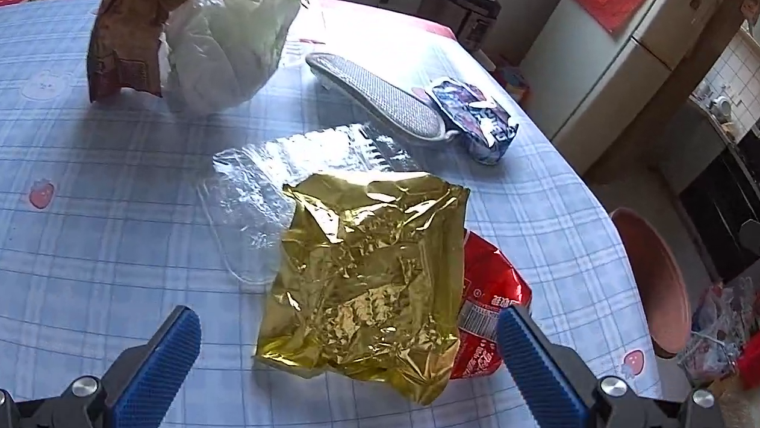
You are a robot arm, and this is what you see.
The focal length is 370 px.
depth at the gold foil wrapper (inches) = 7.8
estimated width of the gold foil wrapper (inches) = 4.2
